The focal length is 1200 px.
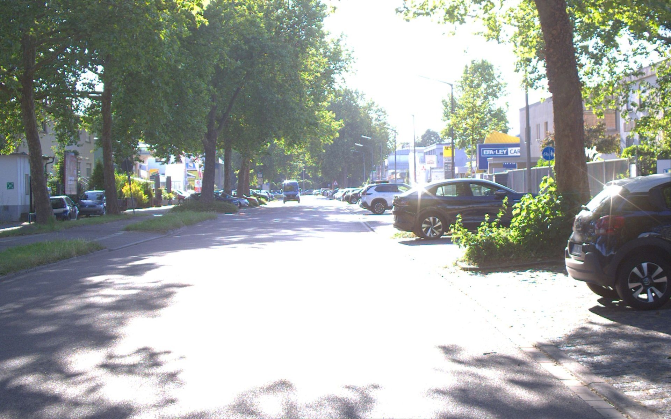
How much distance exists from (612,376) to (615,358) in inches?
32.5

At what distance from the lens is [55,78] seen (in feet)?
165

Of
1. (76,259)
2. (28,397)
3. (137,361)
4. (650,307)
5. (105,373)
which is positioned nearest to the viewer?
(28,397)

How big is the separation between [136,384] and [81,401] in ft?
2.27

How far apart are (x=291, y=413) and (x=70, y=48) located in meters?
43.1

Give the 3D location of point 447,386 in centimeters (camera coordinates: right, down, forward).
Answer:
(84, 132, 879)

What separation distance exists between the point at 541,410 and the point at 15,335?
6265 millimetres

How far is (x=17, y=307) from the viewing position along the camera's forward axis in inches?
598

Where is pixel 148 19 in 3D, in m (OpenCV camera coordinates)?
(-5.48, -5.46, 35.40)

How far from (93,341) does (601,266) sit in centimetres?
553

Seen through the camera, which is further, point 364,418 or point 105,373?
point 105,373

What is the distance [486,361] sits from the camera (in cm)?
1008

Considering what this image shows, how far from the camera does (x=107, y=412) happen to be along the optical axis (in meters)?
7.63

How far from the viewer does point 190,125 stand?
63.5 meters

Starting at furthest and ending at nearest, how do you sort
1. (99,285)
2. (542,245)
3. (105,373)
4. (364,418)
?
(542,245) → (99,285) → (105,373) → (364,418)

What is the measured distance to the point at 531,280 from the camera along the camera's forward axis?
17.4 meters

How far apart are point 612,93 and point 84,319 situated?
4315 cm

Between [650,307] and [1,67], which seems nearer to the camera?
[650,307]

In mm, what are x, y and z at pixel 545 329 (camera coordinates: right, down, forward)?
(2184, 1272, 12351)

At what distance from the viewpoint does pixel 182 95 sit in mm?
59908

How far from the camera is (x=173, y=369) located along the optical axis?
374 inches

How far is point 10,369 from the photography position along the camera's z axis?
970 cm

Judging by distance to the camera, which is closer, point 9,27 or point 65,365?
point 65,365
